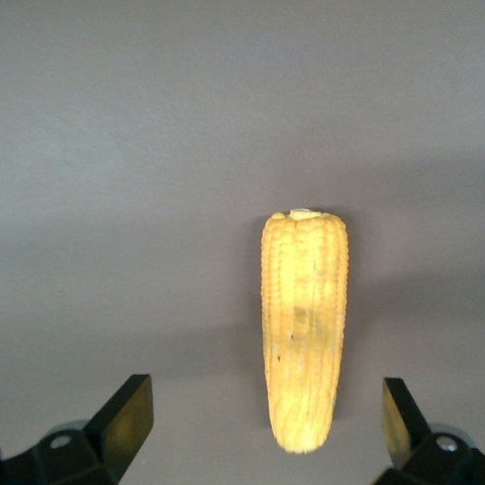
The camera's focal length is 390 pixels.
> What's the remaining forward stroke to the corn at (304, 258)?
2.2in
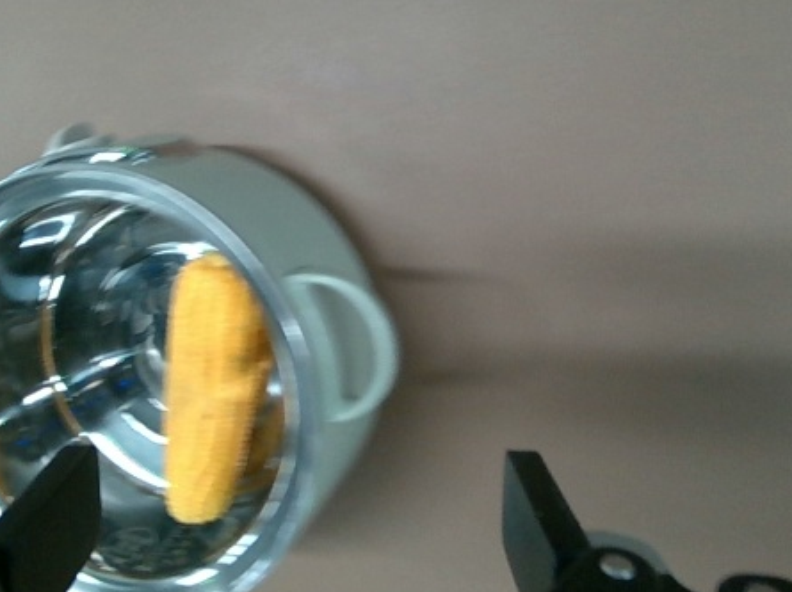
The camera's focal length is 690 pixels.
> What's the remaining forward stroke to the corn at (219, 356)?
6.6in
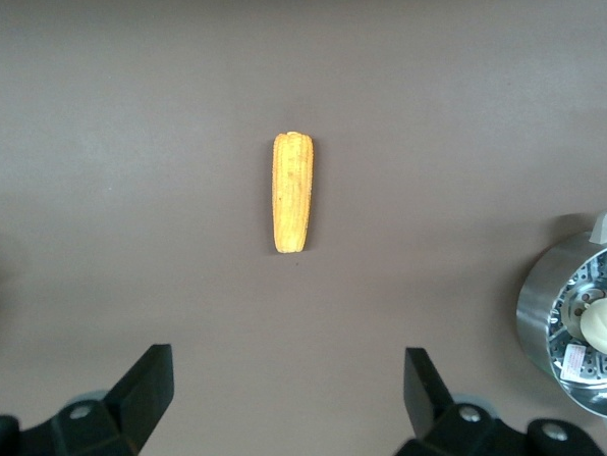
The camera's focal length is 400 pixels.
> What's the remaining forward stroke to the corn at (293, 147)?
13.5in
